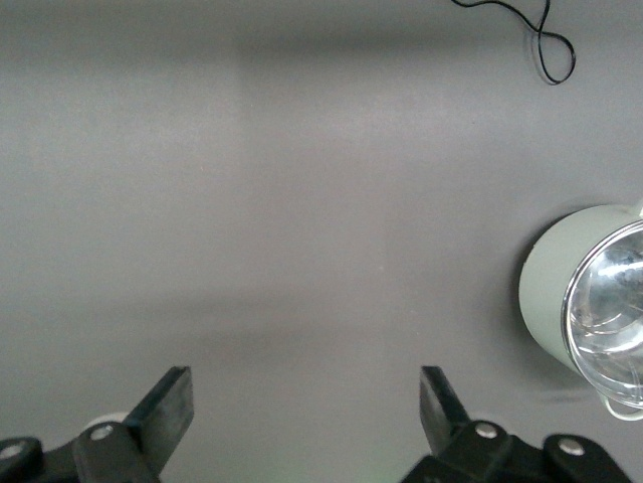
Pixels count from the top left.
Question: From this vantage point, how far off is the point at column 433, row 218?
Answer: About 585 mm.

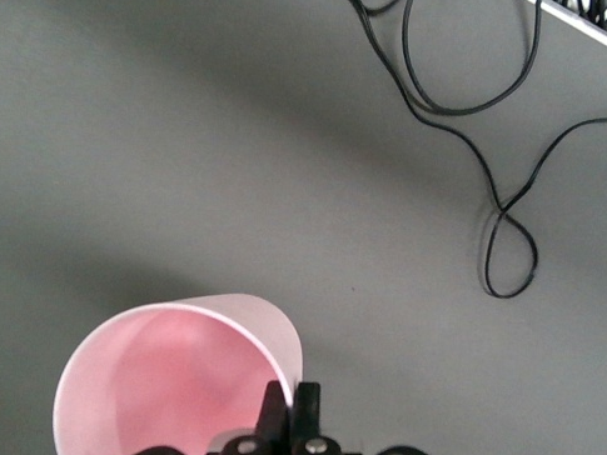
Question: From this vantage point, how far off is the point at column 98, row 451?
Answer: About 157 mm.

